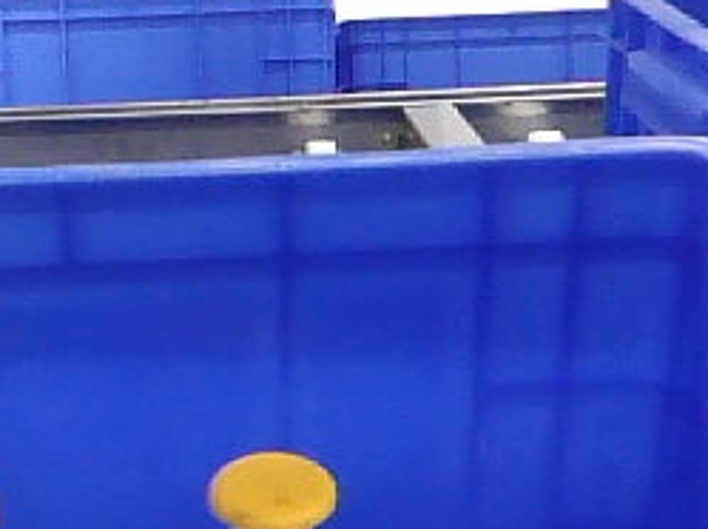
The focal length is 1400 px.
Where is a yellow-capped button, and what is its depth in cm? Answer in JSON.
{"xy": [268, 499], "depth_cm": 41.3}
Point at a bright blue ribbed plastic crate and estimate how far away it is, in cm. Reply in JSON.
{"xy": [496, 46], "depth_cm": 183.6}
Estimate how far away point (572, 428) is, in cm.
47.7
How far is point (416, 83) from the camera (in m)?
1.85
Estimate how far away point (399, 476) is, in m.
0.48
